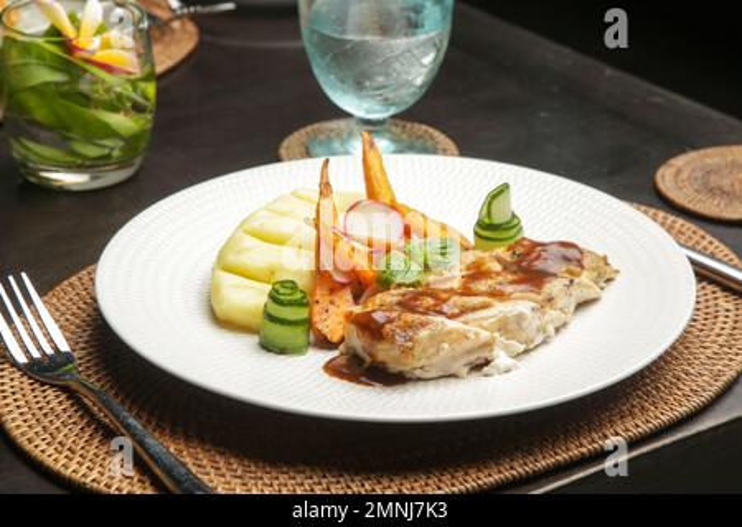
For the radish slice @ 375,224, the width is 1.2 in.
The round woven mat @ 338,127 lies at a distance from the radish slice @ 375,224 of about 10.5 in.
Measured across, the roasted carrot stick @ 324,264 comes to 0.6 in.
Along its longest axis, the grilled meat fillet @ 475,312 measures 4.9 in.
